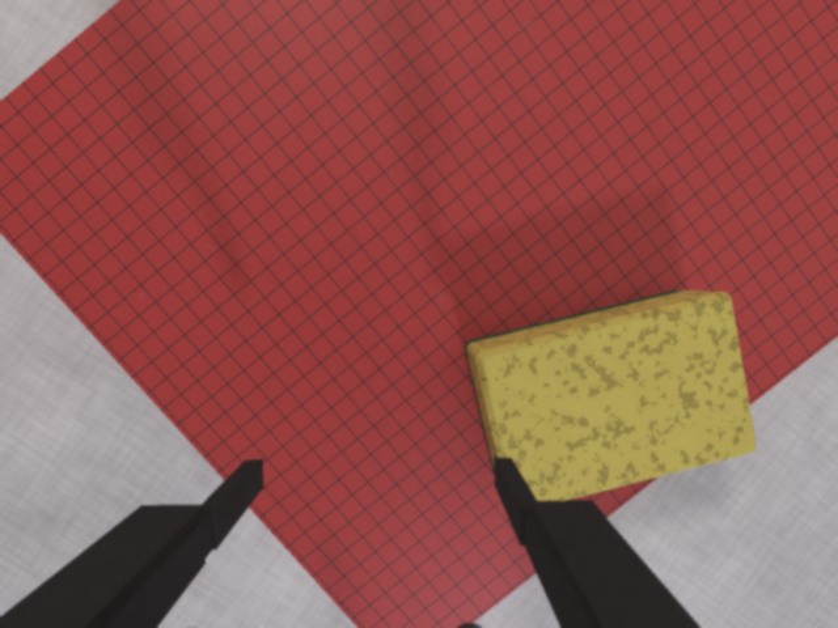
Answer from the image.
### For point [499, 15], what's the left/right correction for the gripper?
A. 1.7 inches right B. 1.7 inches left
A. 1.7 inches right

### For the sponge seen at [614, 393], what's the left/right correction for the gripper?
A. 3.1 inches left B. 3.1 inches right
B. 3.1 inches right

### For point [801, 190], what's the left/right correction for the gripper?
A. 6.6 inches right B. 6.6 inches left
A. 6.6 inches right

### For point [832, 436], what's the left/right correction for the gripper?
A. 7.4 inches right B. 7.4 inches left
A. 7.4 inches right

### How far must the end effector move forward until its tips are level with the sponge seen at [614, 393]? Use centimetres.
1.3 centimetres

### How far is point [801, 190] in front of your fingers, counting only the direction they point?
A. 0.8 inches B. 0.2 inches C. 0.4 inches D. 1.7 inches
D. 1.7 inches

